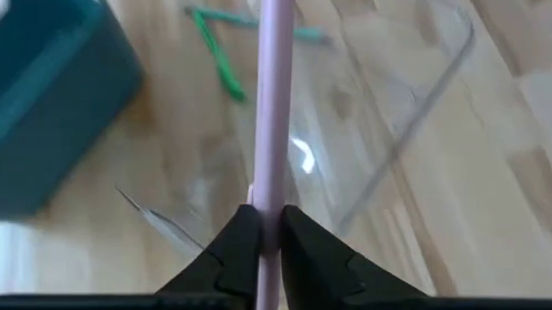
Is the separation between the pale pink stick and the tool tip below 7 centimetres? Yes
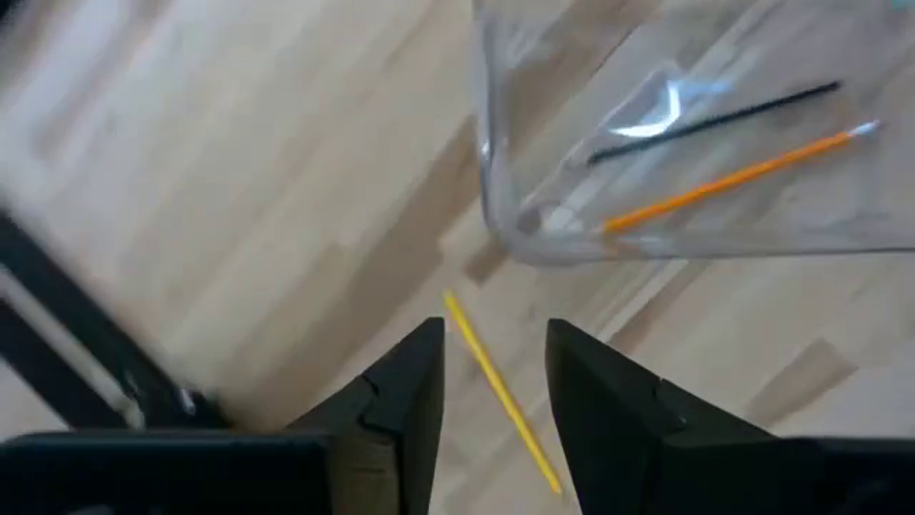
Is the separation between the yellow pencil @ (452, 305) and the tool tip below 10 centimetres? No
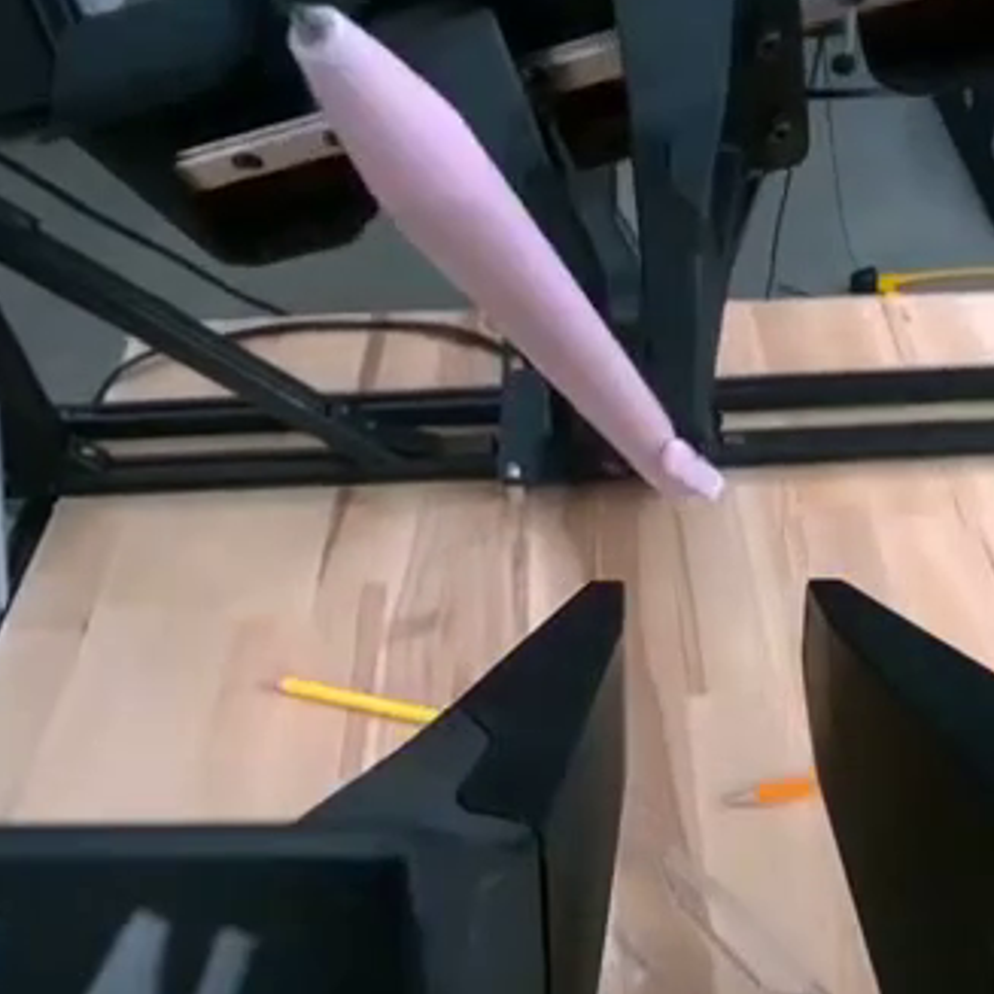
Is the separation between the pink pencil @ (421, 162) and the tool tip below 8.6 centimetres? Yes
